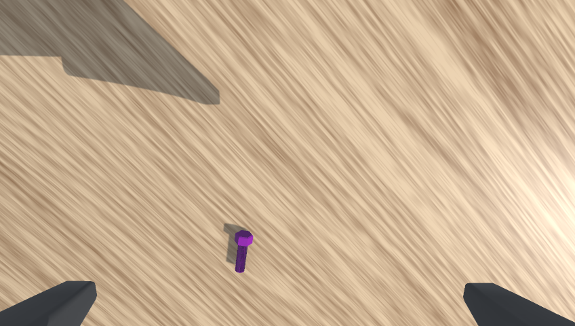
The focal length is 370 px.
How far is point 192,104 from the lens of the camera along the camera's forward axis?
0.169 meters

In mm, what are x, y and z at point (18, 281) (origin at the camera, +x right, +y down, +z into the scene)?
(-143, 63, 197)

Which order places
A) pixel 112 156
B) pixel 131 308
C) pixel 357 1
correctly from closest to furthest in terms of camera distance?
pixel 357 1
pixel 112 156
pixel 131 308

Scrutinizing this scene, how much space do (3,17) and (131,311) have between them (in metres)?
0.154

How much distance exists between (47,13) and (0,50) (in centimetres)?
2.8

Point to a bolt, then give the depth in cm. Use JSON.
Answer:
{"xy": [242, 248], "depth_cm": 18.3}

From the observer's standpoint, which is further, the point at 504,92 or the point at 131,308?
the point at 131,308

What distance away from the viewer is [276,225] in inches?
7.31

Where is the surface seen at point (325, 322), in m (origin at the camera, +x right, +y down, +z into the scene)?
(0.021, 0.087, 0.202)

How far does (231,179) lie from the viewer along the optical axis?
0.179 metres

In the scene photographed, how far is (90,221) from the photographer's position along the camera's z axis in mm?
186

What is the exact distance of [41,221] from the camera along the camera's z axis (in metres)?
0.187

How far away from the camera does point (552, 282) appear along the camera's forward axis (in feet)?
0.633

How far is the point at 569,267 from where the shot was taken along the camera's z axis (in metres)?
0.190

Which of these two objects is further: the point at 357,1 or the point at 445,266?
the point at 445,266

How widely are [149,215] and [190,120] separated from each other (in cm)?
5.4

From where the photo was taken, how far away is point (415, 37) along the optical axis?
0.160 meters

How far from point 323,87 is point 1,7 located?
0.468 ft
